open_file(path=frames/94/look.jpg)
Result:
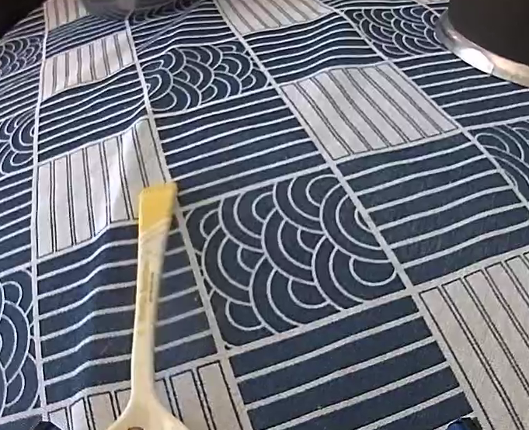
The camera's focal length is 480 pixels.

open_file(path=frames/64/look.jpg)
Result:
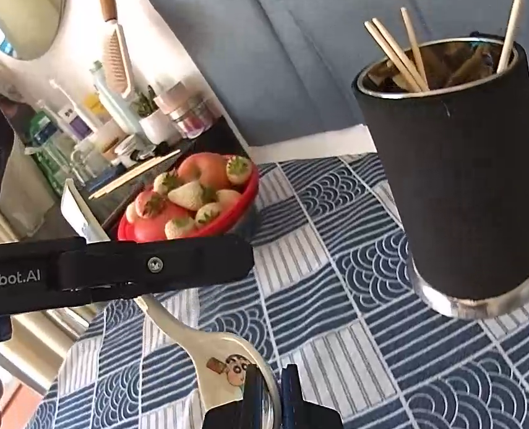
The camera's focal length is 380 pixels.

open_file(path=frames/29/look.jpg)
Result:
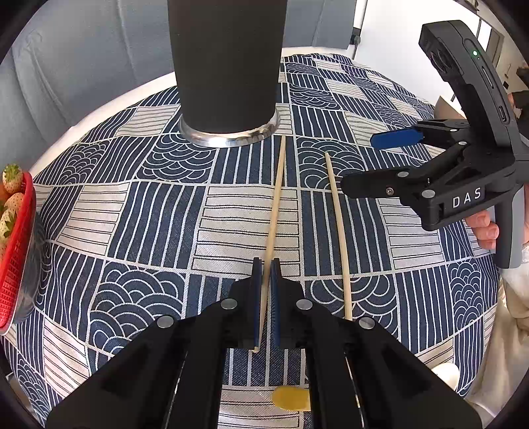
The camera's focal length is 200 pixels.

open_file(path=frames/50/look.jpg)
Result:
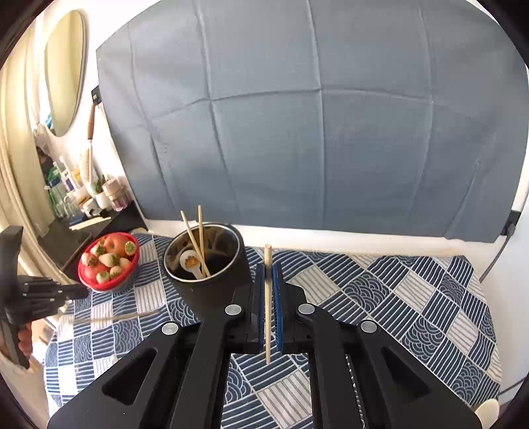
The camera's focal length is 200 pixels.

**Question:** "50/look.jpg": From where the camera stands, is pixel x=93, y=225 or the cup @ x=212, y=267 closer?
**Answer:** The cup @ x=212, y=267.

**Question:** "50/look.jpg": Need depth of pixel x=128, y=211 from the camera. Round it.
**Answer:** 57 centimetres.

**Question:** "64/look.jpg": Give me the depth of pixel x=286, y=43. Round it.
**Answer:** 49 centimetres.

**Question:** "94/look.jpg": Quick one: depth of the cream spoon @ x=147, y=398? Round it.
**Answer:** 15 centimetres.

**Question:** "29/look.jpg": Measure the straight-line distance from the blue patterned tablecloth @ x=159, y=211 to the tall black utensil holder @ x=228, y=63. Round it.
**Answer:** 13 centimetres.

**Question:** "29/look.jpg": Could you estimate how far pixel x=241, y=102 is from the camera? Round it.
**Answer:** 16 centimetres.

